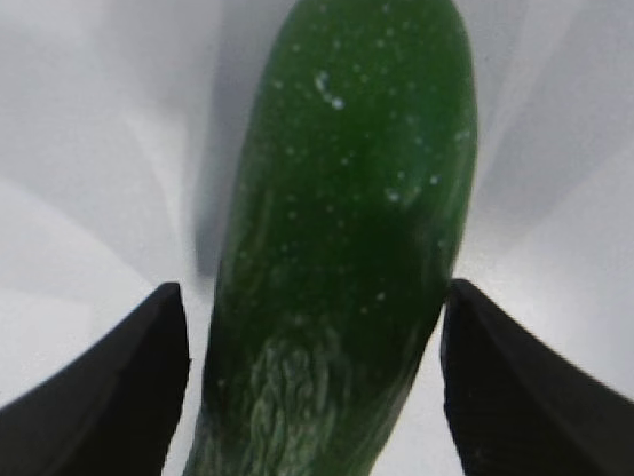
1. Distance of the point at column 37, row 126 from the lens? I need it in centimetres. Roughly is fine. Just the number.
12
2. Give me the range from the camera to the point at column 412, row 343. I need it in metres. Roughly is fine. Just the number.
0.10
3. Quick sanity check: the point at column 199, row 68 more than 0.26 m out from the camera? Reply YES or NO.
NO.
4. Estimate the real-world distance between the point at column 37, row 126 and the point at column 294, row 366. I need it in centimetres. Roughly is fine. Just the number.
7
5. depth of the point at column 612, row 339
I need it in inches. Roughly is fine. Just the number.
6
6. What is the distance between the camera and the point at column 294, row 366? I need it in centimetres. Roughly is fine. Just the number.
9
